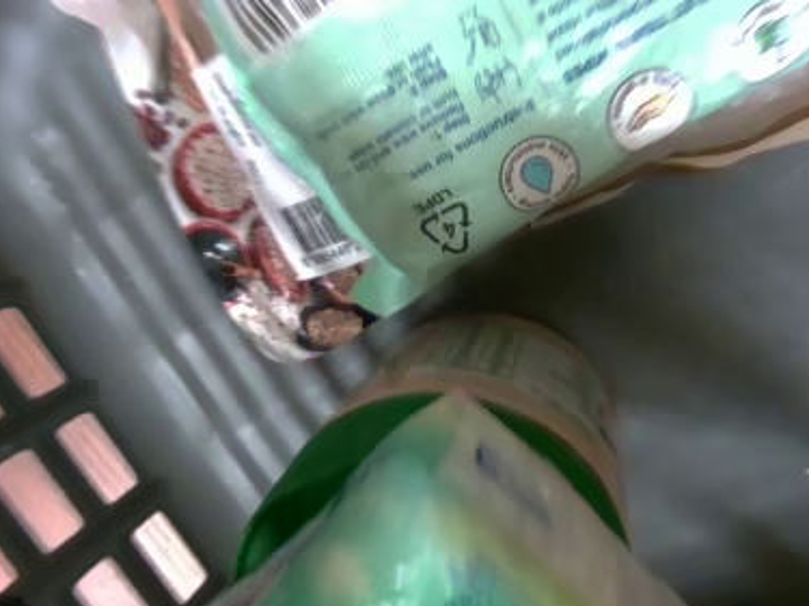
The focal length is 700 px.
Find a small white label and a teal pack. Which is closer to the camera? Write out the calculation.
Small white label: pixel (320, 251), depth ≈ 15.5 cm
Teal pack: pixel (449, 108), depth ≈ 11.3 cm
Comparison: 11.3 < 15.5
Answer: teal pack
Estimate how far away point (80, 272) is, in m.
0.204
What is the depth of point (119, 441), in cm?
20.4
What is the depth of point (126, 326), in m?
0.207
